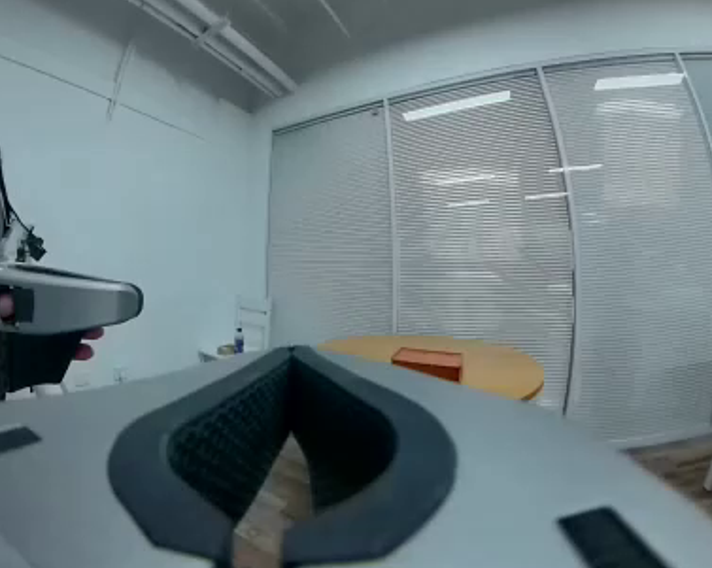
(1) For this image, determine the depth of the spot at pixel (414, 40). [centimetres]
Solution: roughly 172.7 centimetres
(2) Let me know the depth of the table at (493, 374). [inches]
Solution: roughly 42.7 inches
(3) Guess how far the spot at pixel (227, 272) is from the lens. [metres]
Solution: roughly 2.279 metres
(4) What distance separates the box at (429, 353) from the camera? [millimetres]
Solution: roughly 1141 millimetres
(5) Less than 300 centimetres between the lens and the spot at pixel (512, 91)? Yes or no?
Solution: yes
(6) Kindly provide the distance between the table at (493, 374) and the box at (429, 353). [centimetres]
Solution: roughly 25.5 centimetres
